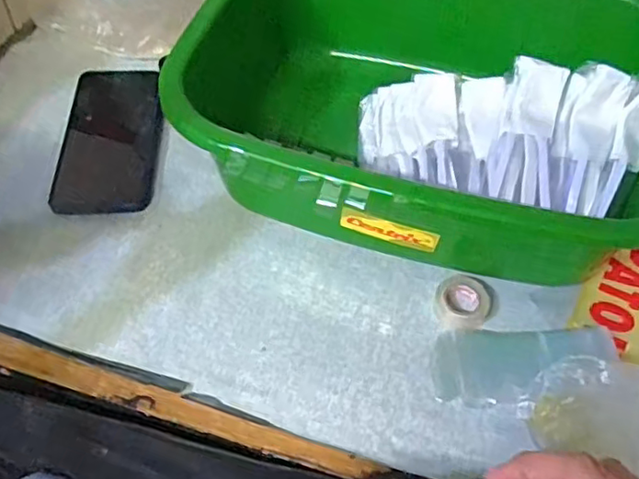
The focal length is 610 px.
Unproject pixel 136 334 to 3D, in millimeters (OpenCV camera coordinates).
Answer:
(-132, 68, 449)

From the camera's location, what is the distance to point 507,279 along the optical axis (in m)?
0.480

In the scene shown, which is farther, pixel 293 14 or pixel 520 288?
pixel 293 14

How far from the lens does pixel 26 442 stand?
521 millimetres

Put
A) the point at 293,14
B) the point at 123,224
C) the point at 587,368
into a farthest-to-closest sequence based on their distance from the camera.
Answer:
1. the point at 293,14
2. the point at 123,224
3. the point at 587,368

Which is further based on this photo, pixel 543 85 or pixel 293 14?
pixel 293 14

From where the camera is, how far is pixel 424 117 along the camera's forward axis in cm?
49.4

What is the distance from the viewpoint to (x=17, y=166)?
1.806ft

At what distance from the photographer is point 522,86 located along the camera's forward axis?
0.469m

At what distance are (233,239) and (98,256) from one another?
0.107 meters

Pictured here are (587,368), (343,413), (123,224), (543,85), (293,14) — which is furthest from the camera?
(293,14)

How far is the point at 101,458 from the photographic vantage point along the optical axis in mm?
506

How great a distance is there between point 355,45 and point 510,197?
262mm

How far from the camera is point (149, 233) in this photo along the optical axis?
507 millimetres

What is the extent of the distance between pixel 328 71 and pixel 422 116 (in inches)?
5.78

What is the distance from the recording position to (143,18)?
597 mm

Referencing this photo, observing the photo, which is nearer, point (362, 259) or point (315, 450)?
point (315, 450)

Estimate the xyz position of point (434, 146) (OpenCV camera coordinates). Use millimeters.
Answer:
(93, -75, 487)

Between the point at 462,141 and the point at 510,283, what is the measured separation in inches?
4.78

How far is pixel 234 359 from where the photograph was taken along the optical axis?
0.443 metres

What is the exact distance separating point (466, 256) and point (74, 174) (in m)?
0.340

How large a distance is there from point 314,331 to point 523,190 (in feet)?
0.616

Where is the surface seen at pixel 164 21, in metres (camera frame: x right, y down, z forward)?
(-0.153, -0.215, 0.606)
